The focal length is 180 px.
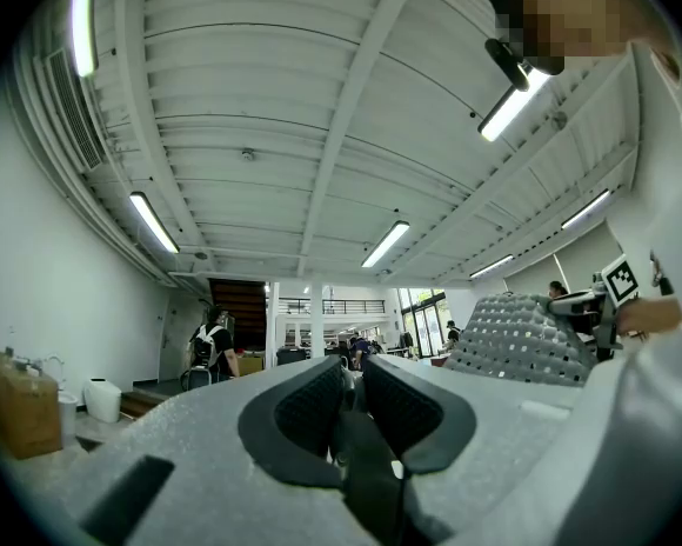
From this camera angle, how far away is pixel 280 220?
89.44 inches

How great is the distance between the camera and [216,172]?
1.486m

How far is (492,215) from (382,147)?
7.235 ft

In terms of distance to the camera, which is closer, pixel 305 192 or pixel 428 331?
pixel 305 192

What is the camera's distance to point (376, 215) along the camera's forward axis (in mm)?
2278

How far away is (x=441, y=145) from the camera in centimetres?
132.4

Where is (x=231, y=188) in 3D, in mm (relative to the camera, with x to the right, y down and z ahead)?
(-1235, -926, 1705)

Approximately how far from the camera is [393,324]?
4.817 metres

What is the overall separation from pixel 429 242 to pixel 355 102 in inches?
89.15

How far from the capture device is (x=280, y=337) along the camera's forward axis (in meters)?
4.285

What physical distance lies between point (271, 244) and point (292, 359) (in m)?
2.154

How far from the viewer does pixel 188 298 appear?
12.197 feet

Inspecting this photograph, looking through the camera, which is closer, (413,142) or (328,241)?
(413,142)

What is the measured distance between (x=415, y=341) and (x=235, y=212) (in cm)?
536.5

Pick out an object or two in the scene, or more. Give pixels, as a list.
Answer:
- bath mat (519, 339)

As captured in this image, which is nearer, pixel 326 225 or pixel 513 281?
pixel 326 225

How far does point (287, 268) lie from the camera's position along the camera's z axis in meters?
3.485

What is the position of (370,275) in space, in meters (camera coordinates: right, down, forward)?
(0.698, 0.069, 4.087)
